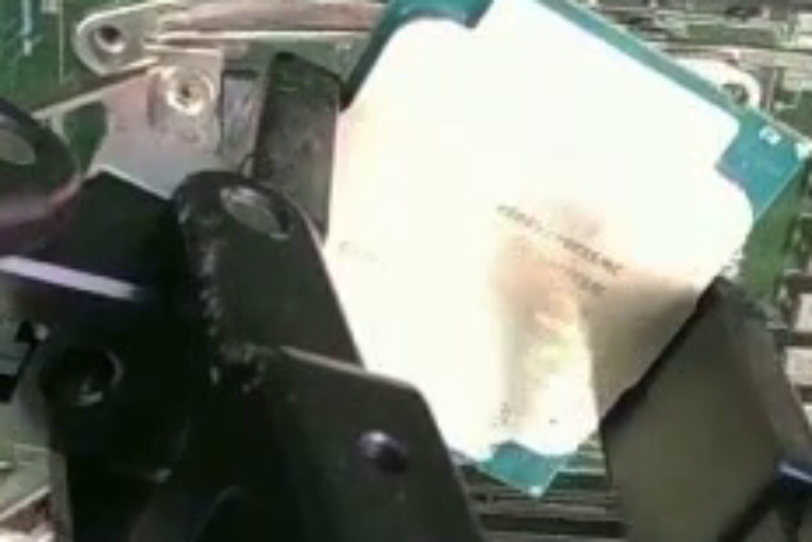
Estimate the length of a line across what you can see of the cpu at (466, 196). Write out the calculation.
Physical size ≈ 4.1 cm
Endpoints: (341, 120), (675, 324)
Size in the image = √((675 − 341)² + (324 − 120)²) = 391 px
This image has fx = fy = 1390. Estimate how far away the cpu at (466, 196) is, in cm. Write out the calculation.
Distance = focal length × physical size ÷ size in the image = 1390 × 4.1 ÷ 391 = 14.6 cm
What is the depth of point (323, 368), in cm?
9.3
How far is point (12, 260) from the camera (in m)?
0.10
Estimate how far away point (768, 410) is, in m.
0.13
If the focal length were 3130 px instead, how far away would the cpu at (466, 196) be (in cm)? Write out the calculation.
Distance = focal length × physical size ÷ size in the image = 3130 × 4.1 ÷ 391 = 32.8 cm
